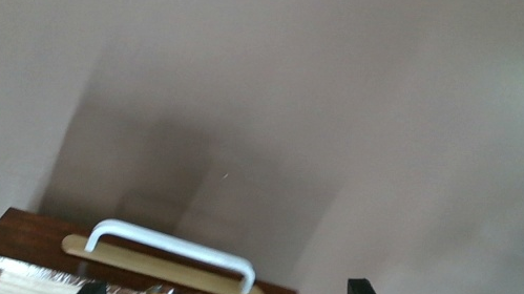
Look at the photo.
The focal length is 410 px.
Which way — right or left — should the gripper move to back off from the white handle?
right
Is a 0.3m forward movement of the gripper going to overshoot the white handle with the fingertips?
yes
